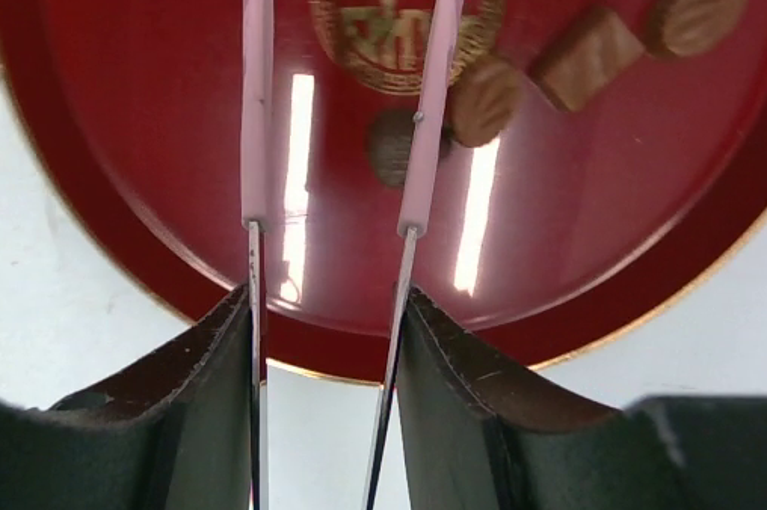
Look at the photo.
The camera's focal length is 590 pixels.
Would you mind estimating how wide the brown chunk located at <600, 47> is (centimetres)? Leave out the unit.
2.3
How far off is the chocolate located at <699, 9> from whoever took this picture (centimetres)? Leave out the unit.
19.8
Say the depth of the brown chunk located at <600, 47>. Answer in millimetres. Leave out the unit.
203
